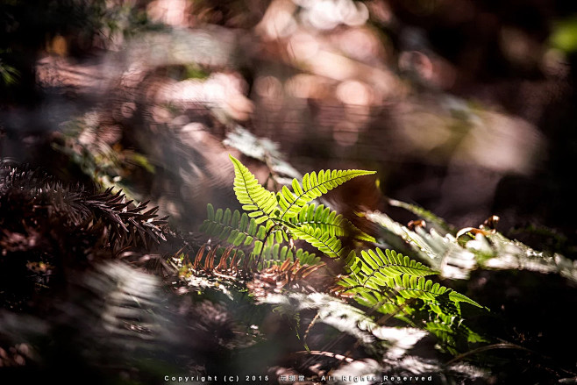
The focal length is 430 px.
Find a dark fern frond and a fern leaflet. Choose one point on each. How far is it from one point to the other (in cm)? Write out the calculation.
Dark fern frond: at (327, 222), depth: about 28.5 cm
Fern leaflet: at (313, 188), depth: about 28.0 cm
Gap across the image: about 2.4 cm
Depth gap = 28.5 - 28.0 = 0.5 cm
Straight-line distance = sqrt(gap across the image^2 + depth gap^2) = sqrt(2.4^2 + 0.5^2) = 2.5 cm
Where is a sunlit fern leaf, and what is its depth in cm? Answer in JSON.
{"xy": [426, 290], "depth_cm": 27.2}
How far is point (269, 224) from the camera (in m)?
0.296
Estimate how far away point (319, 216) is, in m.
0.283
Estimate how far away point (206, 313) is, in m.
0.262
